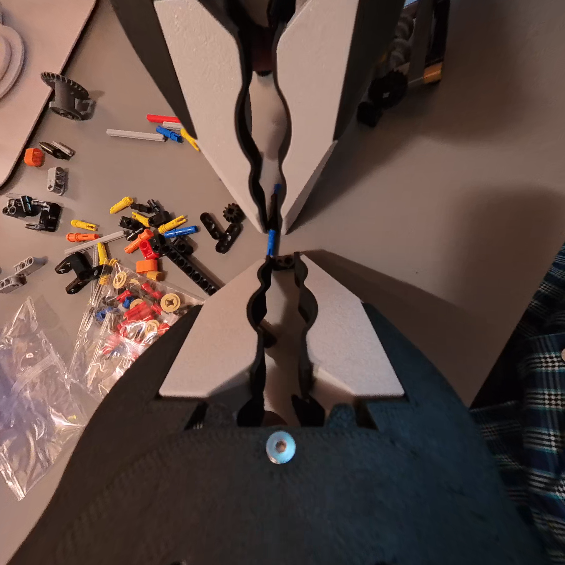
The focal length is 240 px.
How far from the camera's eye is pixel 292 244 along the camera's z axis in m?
0.156

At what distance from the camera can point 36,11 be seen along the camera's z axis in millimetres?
231

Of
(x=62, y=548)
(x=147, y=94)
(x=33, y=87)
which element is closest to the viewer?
(x=62, y=548)

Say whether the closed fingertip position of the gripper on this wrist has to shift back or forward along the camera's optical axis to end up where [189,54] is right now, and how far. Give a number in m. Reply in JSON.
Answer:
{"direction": "back", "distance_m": 0.068}

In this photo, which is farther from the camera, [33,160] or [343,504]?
[33,160]

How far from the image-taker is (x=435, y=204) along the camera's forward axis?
141mm

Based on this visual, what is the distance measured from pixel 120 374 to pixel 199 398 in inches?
5.51

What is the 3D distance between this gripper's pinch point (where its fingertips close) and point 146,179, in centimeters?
12.9

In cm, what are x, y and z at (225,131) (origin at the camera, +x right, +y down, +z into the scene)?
(-2.4, -6.5, 10.1)

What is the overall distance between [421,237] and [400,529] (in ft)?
0.449

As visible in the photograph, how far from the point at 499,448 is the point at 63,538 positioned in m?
0.264

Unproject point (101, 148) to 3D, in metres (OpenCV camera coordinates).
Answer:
(-0.151, -0.112, 0.199)

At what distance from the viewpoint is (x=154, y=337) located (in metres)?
0.162

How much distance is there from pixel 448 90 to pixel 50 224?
0.305 meters

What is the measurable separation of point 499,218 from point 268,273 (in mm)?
133

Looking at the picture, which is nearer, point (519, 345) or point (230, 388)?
point (230, 388)

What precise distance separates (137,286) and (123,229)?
5.2 cm

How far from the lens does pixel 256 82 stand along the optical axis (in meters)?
0.177

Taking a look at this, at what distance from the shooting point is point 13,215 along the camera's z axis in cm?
20.3

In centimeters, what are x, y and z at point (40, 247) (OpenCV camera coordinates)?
(-20.3, -2.9, 19.9)

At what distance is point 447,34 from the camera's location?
0.137 metres

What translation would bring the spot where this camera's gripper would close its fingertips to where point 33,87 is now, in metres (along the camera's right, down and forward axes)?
(-0.231, -0.165, 0.068)

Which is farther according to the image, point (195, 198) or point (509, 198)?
point (195, 198)

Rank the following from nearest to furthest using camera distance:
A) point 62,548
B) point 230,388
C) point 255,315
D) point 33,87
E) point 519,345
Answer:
point 62,548 → point 230,388 → point 255,315 → point 519,345 → point 33,87

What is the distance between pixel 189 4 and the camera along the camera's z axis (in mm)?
74

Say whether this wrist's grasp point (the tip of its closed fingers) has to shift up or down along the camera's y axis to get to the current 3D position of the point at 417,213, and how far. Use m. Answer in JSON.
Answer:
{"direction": "up", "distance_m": 0.026}

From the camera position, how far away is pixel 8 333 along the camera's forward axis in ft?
0.631
